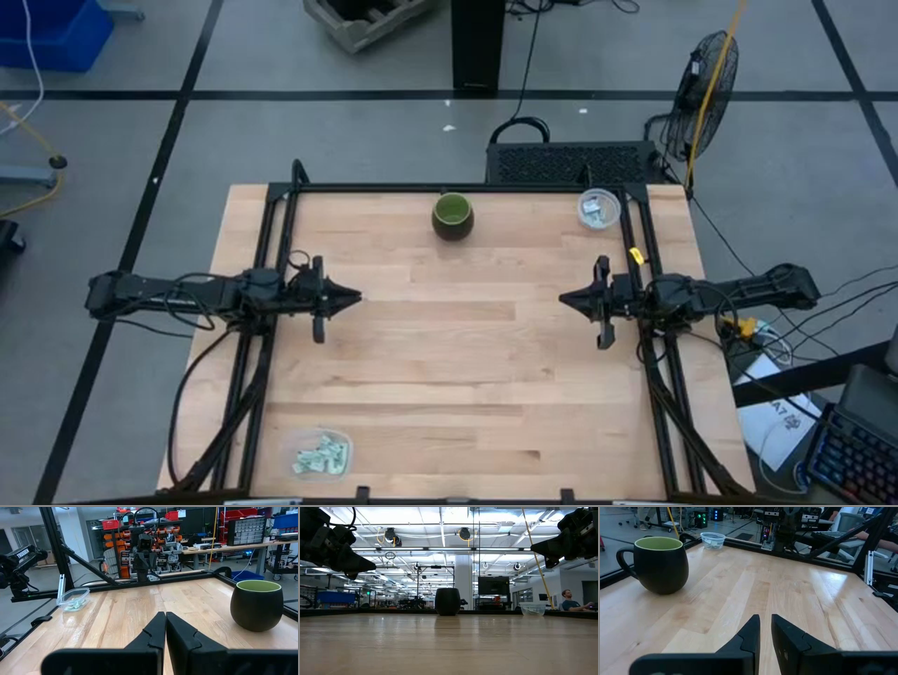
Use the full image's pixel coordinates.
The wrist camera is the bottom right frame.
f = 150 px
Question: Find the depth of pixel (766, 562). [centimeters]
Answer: Approximately 61.8 cm

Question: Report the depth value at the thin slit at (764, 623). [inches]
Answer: Approximately 12.1 in

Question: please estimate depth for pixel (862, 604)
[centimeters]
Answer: Approximately 44.2 cm

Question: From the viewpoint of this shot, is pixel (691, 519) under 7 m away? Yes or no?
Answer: Yes

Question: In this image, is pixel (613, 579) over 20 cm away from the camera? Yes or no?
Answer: Yes

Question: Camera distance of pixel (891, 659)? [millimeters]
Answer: Approximately 35 mm

